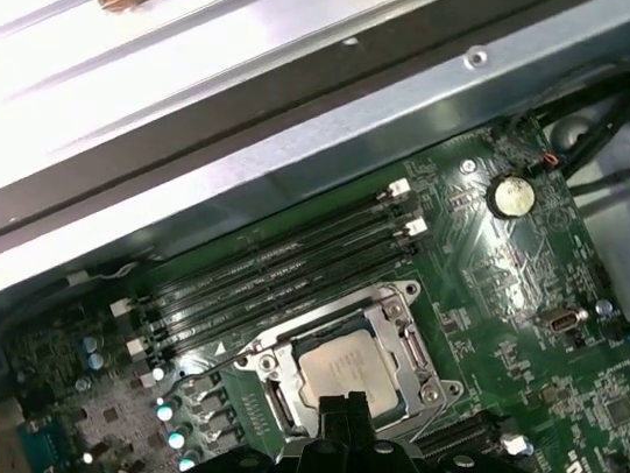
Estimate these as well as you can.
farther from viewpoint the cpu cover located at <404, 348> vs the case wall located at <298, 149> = the cpu cover
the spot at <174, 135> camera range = 8.9 cm
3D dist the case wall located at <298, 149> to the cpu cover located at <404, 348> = 16.5 cm
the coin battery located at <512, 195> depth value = 23.1 cm
